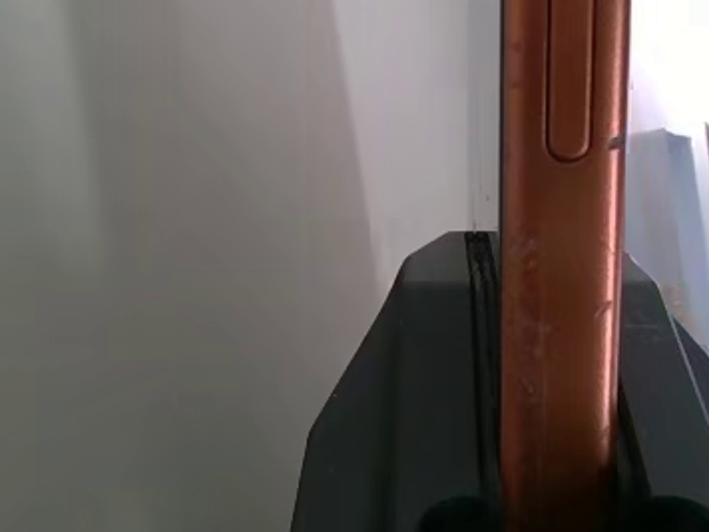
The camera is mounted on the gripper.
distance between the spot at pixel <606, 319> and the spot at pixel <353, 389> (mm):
23
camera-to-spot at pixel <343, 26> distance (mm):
172
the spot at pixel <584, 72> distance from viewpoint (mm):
57
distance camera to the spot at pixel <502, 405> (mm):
61
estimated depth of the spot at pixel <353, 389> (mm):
70
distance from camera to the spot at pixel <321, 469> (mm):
63
